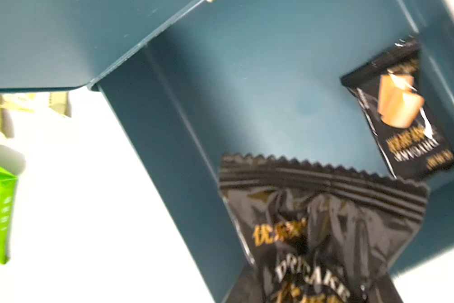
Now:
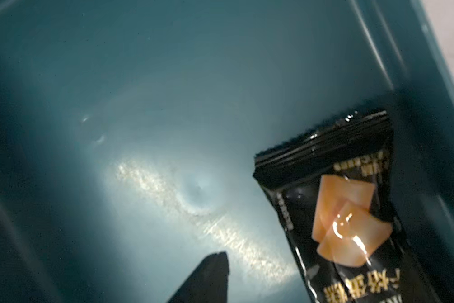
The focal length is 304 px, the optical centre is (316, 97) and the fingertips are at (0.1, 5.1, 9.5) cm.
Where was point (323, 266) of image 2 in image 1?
[386, 128]
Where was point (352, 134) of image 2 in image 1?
[396, 54]
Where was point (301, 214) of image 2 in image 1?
[370, 98]
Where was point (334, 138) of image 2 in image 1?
[385, 59]
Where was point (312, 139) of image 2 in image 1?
[372, 62]
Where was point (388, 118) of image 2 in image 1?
[416, 43]
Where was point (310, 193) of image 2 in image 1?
[375, 87]
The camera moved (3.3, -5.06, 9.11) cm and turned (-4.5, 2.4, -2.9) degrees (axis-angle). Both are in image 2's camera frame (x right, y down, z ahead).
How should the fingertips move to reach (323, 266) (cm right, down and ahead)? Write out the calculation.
In image 1: (386, 128)
Lens distortion: small
Corrected for the turn = (386, 128) rotated by (4.5, -2.4, 2.9) degrees = (371, 107)
Parallax in y = 107 - 266 = -159 px
Pixels from centre = 107 - 97 = 10 px
Depth = (focal length * move down - pixels from centre * move ahead) / parallax = (304 * (-5.06) - 10 * 9.11) / (-159) = (-1538.24 - 91.1) / (-159) = -1629.34 / (-159) = 10.2 cm
Right of the camera ≈ 0.2 cm
Down from the camera ≈ 5.2 cm
Offset = (right, down, depth) - fingertips = (0.2, 5.2, 10.2) - (0.1, 5.1, 9.5) = (0.1, 0.1, 0.7) cm
Between the fingers? maybe
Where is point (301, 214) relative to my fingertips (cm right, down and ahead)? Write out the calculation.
In image 1: (370, 98)
Lens distortion: small
Corrected for the turn = (370, 98) rotated by (4.5, -2.4, 2.9) degrees = (358, 77)
Parallax in y = 77 - 214 = -137 px
Pixels from centre = 77 - 97 = -20 px
Depth = (focal length * move down - pixels from centre * move ahead) / parallax = (304 * (-5.06) - (-20) * 9.11) / (-137) = (-1538.24 - (-182.2)) / (-137) = -1356.04 / (-137) = 9.9 cm
Right of the camera ≈ -0.5 cm
Down from the camera ≈ 3.6 cm
Offset = (right, down, depth) - fingertips = (-0.5, 3.6, 9.9) - (0.1, 5.1, 9.5) = (-0.6, -1.5, 0.4) cm
Between the fingers? maybe
